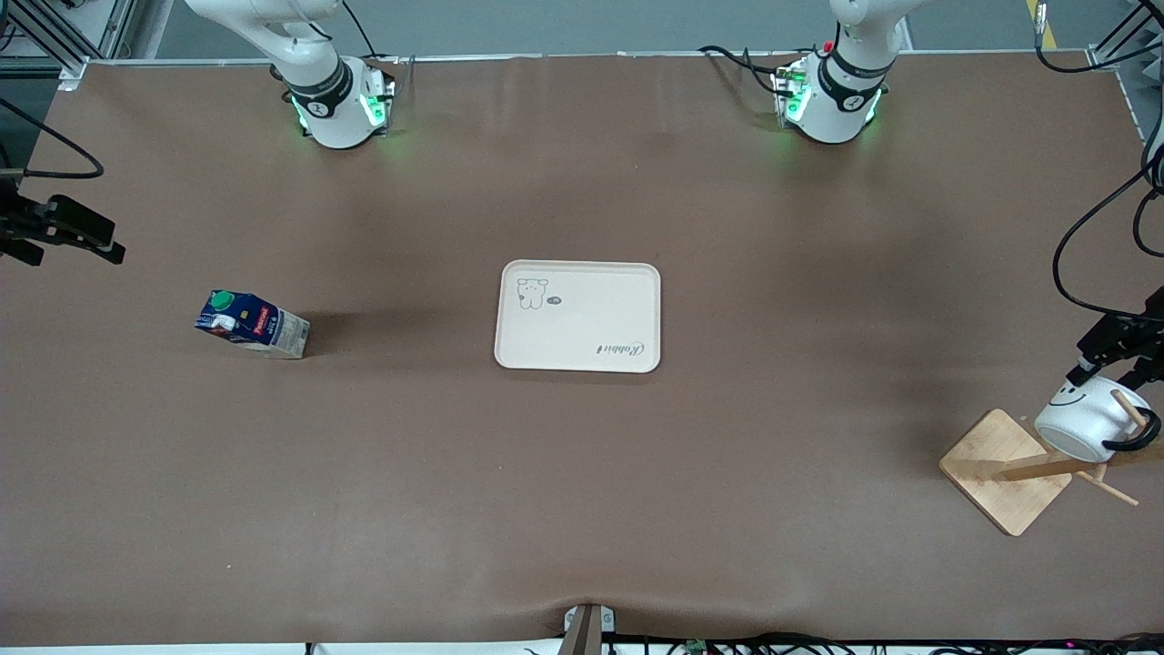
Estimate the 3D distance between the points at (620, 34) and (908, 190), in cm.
157.7
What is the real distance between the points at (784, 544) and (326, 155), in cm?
117.6
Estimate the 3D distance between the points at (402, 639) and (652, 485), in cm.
47.0
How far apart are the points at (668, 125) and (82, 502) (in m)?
1.303
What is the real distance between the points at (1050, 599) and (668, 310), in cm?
76.5
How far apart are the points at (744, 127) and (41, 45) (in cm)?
153.3
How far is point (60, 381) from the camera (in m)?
1.113
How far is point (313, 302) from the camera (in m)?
1.162
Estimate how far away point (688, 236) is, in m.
1.194
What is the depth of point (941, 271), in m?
1.160
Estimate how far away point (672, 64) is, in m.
1.337
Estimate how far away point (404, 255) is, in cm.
119.4
